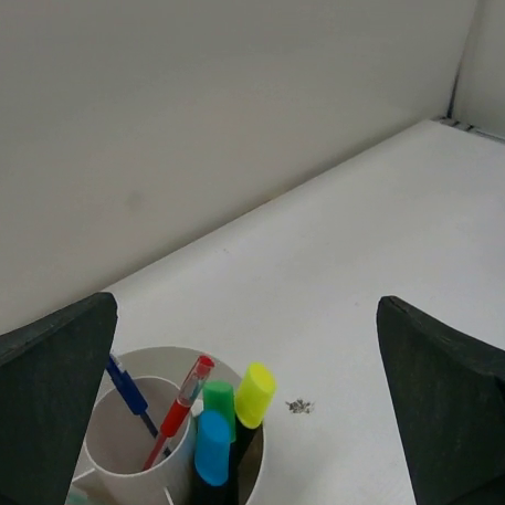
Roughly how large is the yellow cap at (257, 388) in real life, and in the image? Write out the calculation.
Physical size: about 3.7 cm
Edge pixels: (241, 422), (267, 368)
Size in pixels = sqrt((267 - 241)^2 + (422 - 368)^2) = 60 px
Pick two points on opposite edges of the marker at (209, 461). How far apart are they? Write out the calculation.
Physical size: about 1.9 cm
Edge pixels: (195, 460), (228, 463)
Size in pixels = sqrt((228 - 195)^2 + (463 - 460)^2) = 33 px
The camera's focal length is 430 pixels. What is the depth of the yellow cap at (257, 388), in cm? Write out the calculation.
Depth = focal length * physical size / size in pixels = 430 * 3.7 / 60 = 26.5 cm
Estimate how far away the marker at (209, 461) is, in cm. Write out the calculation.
Depth = focal length * physical size / size in pixels = 430 * 1.9 / 33 = 24.8 cm
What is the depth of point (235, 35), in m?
0.462
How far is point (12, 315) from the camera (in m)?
0.441
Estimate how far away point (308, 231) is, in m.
0.571
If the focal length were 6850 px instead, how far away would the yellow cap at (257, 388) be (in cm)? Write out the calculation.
Depth = focal length * physical size / size in pixels = 6850 * 3.7 / 60 = 422.4 cm
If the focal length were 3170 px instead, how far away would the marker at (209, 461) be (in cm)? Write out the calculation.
Depth = focal length * physical size / size in pixels = 3170 * 1.9 / 33 = 182.5 cm
